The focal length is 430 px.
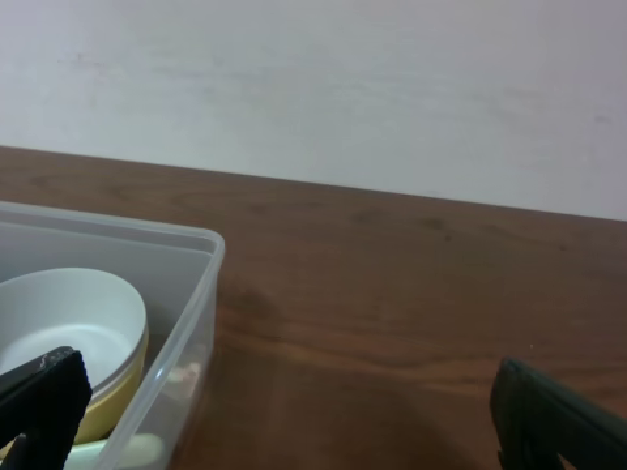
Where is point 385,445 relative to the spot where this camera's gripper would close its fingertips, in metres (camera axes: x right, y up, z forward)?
(0.052, -0.099, 0.176)

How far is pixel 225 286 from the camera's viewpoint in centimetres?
39.4

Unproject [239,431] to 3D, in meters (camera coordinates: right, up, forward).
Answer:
(-0.048, -0.126, 0.269)

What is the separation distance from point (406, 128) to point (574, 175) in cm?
22.1

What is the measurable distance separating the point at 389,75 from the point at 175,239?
1.192 ft

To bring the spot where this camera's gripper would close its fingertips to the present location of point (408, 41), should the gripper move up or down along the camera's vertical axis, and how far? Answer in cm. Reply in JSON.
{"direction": "up", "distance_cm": 26.1}

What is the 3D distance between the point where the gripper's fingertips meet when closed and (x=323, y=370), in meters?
0.235

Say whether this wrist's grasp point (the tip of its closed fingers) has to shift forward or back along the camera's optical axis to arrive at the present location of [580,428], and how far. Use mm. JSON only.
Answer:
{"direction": "back", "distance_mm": 24}

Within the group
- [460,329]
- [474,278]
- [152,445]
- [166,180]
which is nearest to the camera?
[152,445]

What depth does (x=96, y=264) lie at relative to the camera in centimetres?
29.6

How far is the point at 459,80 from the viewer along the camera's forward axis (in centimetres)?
51.7

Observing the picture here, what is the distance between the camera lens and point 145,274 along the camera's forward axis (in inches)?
11.59

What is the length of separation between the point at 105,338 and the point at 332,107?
15.55 inches

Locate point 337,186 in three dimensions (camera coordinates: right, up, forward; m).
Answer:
(0.033, 0.069, 0.604)

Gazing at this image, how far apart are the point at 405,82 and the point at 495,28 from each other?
0.110 meters

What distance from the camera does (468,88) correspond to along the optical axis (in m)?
0.521

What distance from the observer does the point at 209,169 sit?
614mm

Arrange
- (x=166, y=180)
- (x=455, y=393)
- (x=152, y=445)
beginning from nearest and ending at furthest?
(x=152, y=445), (x=455, y=393), (x=166, y=180)

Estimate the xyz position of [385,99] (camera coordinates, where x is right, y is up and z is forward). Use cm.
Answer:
(9.0, 16.9, 53.7)

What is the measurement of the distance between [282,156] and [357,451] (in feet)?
1.353

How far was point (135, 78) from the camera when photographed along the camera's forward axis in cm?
55.9

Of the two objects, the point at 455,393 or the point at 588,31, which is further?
the point at 588,31

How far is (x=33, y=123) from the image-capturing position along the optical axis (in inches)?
24.10

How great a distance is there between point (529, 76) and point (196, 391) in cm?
49.4

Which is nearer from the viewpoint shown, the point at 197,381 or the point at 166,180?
the point at 197,381

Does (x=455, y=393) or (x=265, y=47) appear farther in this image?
(x=265, y=47)

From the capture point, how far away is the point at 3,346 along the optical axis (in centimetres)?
26.3
